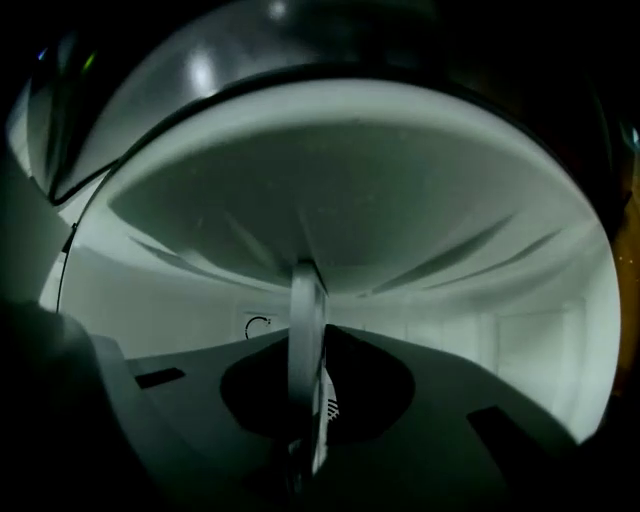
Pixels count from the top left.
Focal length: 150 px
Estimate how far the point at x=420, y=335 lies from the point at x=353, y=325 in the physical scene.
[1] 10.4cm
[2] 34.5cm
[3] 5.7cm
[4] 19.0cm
1
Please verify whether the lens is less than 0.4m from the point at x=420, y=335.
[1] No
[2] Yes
2
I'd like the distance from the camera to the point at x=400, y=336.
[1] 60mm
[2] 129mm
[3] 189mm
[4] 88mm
3
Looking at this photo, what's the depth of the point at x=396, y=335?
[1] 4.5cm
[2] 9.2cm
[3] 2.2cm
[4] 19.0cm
4
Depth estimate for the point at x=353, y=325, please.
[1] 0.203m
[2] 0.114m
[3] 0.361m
1
